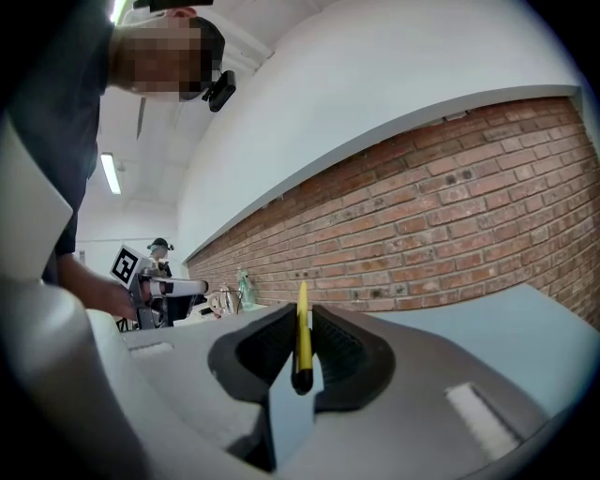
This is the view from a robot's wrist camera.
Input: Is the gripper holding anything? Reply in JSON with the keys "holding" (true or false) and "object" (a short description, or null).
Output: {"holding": true, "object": "slim yellow object with a dark end"}
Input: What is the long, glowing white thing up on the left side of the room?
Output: A ceiling light
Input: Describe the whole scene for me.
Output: This is a fisheye view of a bright indoor room with white upper walls and a red brick wall along the right. A person in a dark top and a cap stands close by on the left with their face blurred out, and another person wearing a cap is in the background. In the foreground, a gripper with black fingers is over a pale surface.
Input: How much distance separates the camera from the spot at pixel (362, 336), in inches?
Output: ~2.4 inches
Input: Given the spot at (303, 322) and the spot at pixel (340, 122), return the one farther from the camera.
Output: The spot at pixel (340, 122)
